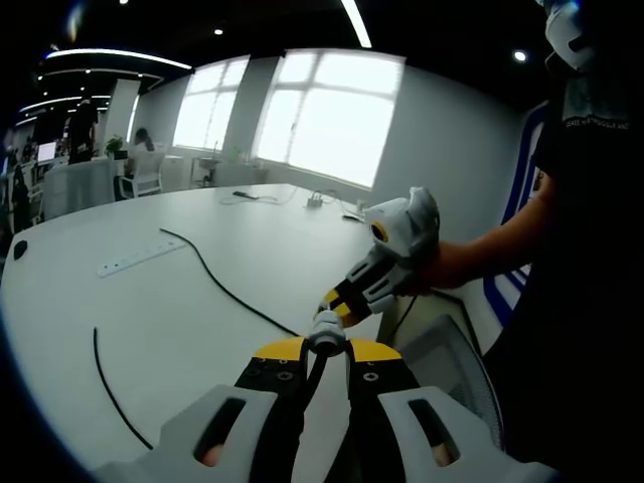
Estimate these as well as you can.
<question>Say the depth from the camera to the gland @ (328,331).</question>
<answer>roughly 114 millimetres</answer>
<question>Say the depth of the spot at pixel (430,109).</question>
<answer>roughly 1854 millimetres</answer>
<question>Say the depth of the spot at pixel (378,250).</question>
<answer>roughly 287 millimetres</answer>
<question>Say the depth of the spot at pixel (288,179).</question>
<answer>roughly 2730 millimetres</answer>
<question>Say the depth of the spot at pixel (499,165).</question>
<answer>roughly 1704 millimetres</answer>
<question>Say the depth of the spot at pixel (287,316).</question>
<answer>roughly 419 millimetres</answer>
